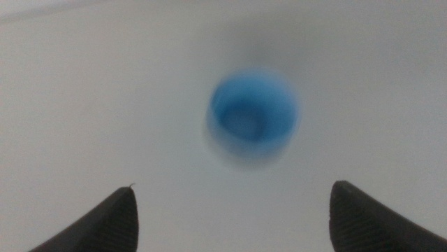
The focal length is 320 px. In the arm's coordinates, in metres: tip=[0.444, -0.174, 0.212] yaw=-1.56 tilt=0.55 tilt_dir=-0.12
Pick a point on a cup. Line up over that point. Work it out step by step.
Cup: at (253, 118)
Where the gripper would land: (216, 188)
Error right in the picture ≈ 0.041 m
Error up in the picture ≈ 0.070 m
Picture right, in the arm's axes = (cos(yaw), sin(yaw)) = (cos(-1.56), sin(-1.56)) = (0.011, -1.000)
Picture up, in the arm's axes = (-sin(yaw), cos(yaw)) = (1.000, 0.011)
Move = error right · picture right + error up · picture up = 0.041 · (0.011, -1.000) + 0.070 · (1.000, 0.011) = (0.070, -0.040) m
Goal = tip + move = (0.444, -0.174) + (0.070, -0.040) = (0.514, -0.214) m
Distance to move = √(0.070² + (-0.040)²) = 0.081 m
Already lined up (within 0.02 m)? 0.081 ≥ 0.02, so no
